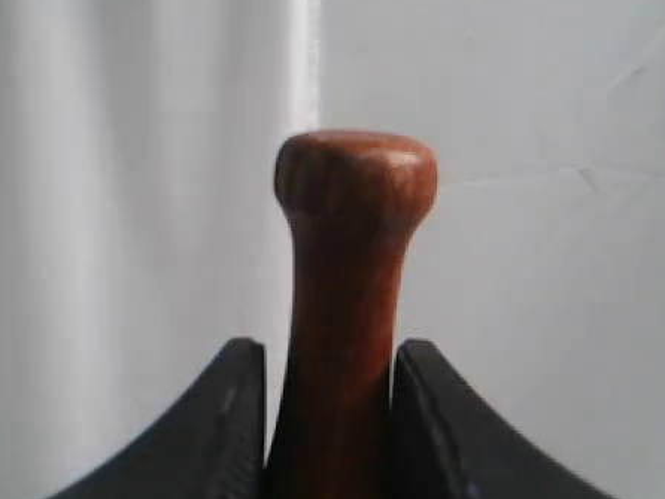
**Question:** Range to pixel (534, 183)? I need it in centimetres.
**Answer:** Around 52.9 centimetres.

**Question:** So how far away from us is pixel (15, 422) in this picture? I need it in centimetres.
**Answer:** 60.5 centimetres, roughly.

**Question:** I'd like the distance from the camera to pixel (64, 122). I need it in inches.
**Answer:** About 19.9 inches from the camera.

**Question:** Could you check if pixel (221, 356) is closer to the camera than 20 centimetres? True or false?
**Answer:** True.

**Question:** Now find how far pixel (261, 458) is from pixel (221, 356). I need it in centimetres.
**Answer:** They're about 1.8 centimetres apart.

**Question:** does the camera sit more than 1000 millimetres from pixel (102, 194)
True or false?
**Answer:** False.

